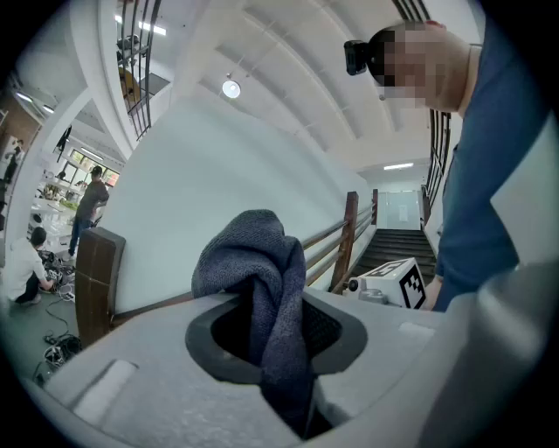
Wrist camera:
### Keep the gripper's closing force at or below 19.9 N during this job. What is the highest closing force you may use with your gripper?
My gripper's closing force may be at most 19.9 N.

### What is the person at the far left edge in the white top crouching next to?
The person is crouching next to a tangle of cables and equipment on the floor.

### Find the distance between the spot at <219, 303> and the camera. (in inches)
2.8 inches

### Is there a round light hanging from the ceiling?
Yes, there is.

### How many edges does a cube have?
A cube has 12 edges.

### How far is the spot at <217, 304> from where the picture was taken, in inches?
2.7 inches

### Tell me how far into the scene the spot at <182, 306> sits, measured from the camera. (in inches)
2.4 inches

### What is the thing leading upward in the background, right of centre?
A staircase

